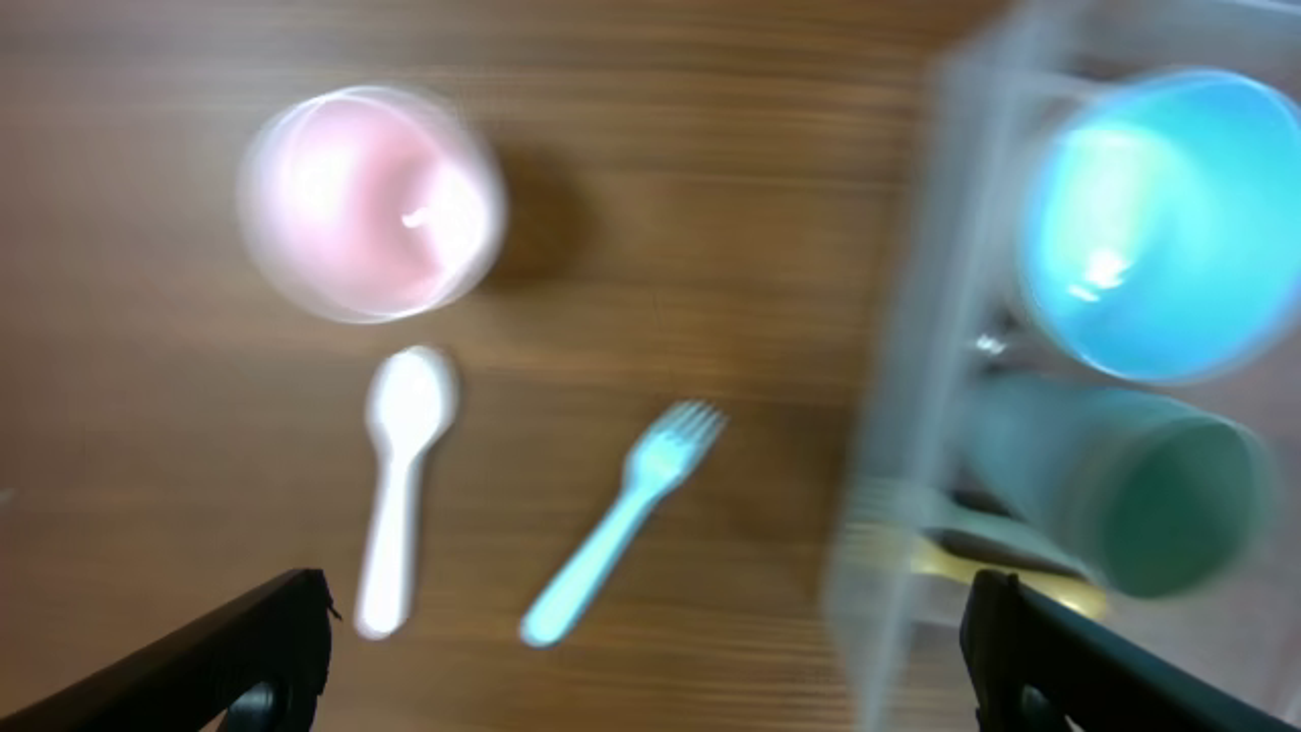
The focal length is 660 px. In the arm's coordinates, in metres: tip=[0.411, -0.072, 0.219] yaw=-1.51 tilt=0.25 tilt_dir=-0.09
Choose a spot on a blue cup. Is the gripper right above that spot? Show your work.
Blue cup: pixel (1159, 255)
Spot straight below the gripper: (631, 337)
Offset right in the picture ≈ 0.244 m
Offset up in the picture ≈ 0.044 m
Picture right, in the arm's axes = (cos(yaw), sin(yaw)) = (cos(-1.51), sin(-1.51)) = (0.061, -0.998)
Picture up, in the arm's axes = (-sin(yaw), cos(yaw)) = (0.998, 0.061)
Move = offset right × picture right + offset up × picture up = 0.244 × (0.061, -0.998) + 0.044 × (0.998, 0.061) = (0.059, -0.241) m
Goal = tip + move = (0.411, -0.072) + (0.059, -0.241) = (0.470, -0.313) m
Length of the move = √(0.059² + (-0.241)²) = 0.248 m
Lined up (within 0.02 m)? 0.248 ≥ 0.02, so no
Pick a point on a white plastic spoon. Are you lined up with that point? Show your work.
White plastic spoon: pixel (413, 387)
Spot straight below the gripper: (631, 337)
Offset right in the picture ≈ -0.105 m
Offset up in the picture ≈ -0.024 m
Picture right, in the arm's axes = (cos(yaw), sin(yaw)) = (cos(-1.51), sin(-1.51)) = (0.061, -0.998)
Picture up, in the arm's axes = (-sin(yaw), cos(yaw)) = (0.998, 0.061)
Move = offset right × picture right + offset up × picture up = -0.105 × (0.061, -0.998) + (-0.024) × (0.998, 0.061) = (-0.030, 0.103) m
Goal = tip + move = (0.411, -0.072) + (-0.030, 0.103) = (0.381, 0.031) m
Length of the move = √((-0.030)² + 0.103²) = 0.107 m
Lined up (within 0.02 m)? 0.107 ≥ 0.02, so no
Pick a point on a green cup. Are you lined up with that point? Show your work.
Green cup: pixel (1131, 474)
Spot straight below the gripper: (631, 337)
Offset right in the picture ≈ 0.183 m
Offset up in the picture ≈ -0.033 m
Picture right, in the arm's axes = (cos(yaw), sin(yaw)) = (cos(-1.51), sin(-1.51)) = (0.061, -0.998)
Picture up, in the arm's axes = (-sin(yaw), cos(yaw)) = (0.998, 0.061)
Move = offset right × picture right + offset up × picture up = 0.183 × (0.061, -0.998) + (-0.033) × (0.998, 0.061) = (-0.022, -0.185) m
Goal = tip + move = (0.411, -0.072) + (-0.022, -0.185) = (0.389, -0.257) m
Length of the move = √((-0.022)² + (-0.185)²) = 0.186 m
Lined up (within 0.02 m)? 0.186 ≥ 0.02, so no
